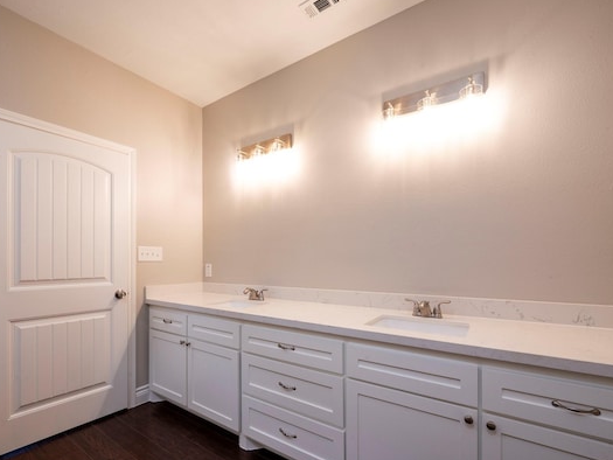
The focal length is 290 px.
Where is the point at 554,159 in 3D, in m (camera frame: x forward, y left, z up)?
(1.54, -1.19, 0.34)

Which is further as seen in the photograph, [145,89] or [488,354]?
[145,89]

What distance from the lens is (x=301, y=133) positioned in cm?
232

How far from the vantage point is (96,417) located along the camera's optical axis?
1.96m

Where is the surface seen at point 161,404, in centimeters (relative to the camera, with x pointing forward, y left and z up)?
(228, 119, -143)

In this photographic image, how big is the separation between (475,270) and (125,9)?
261 cm

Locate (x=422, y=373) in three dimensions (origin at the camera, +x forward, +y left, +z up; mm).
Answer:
(1251, -471, -593)

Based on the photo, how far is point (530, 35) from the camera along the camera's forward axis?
1615 mm

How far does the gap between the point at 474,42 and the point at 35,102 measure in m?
2.70

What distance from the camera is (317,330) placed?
1500mm

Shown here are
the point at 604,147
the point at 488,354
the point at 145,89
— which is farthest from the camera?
the point at 145,89

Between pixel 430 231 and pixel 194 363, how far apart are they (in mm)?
1784

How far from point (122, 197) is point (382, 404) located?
226cm

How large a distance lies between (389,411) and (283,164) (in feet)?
5.90

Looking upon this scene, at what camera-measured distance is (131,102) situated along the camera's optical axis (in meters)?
2.36

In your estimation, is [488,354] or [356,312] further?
[356,312]

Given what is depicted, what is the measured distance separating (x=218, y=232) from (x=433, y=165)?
6.20 ft

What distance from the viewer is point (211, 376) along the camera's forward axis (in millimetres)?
1887

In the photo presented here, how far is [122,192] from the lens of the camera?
222 cm

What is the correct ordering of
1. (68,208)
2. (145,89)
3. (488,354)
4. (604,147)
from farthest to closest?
1. (145,89)
2. (68,208)
3. (604,147)
4. (488,354)

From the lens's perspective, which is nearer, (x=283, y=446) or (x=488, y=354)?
(x=488, y=354)

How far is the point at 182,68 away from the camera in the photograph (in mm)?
2368

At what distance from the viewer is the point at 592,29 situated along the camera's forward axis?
1502mm
